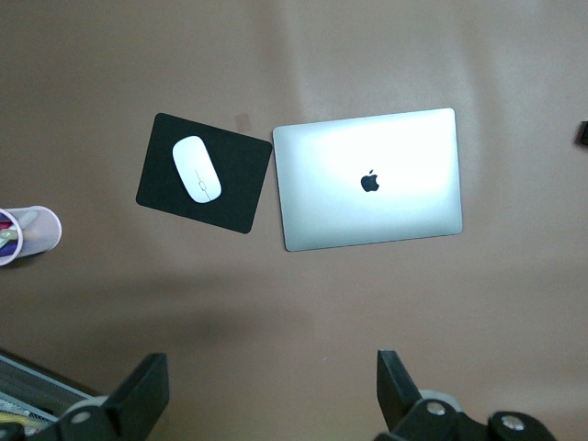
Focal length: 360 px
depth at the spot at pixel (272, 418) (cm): 65
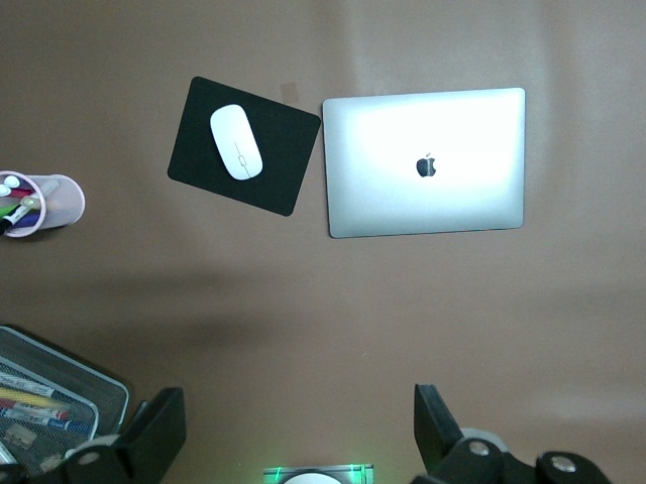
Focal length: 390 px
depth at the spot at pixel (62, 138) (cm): 61
